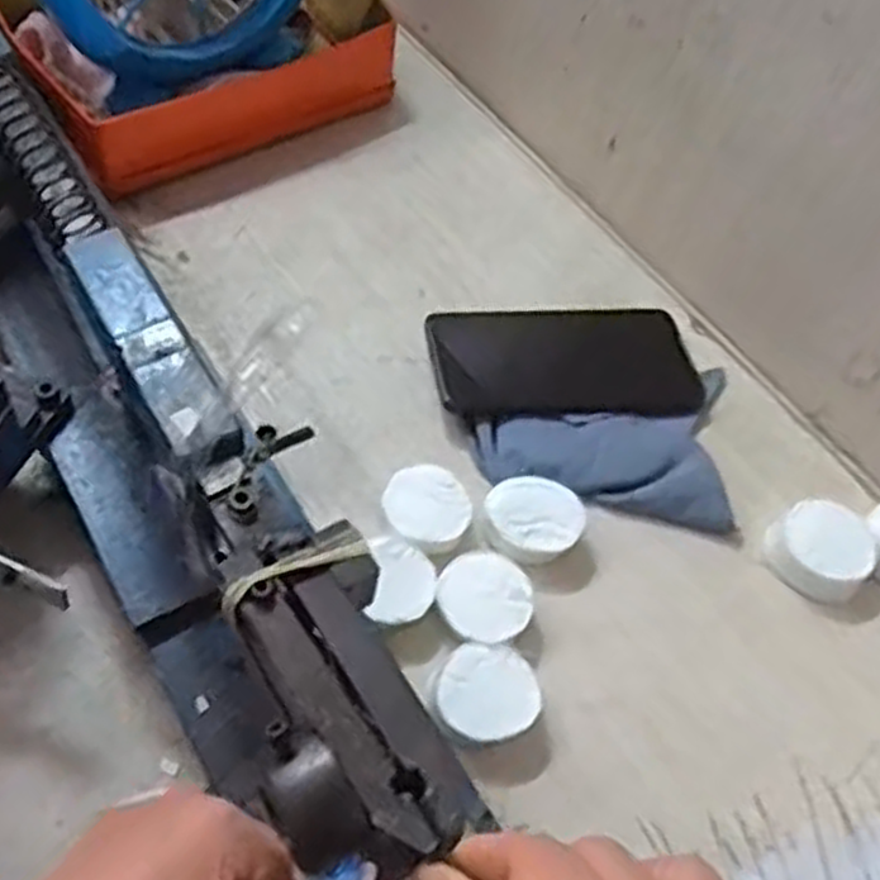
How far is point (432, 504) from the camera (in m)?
0.51
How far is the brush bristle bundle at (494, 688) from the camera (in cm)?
46.1
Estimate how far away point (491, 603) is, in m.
0.48
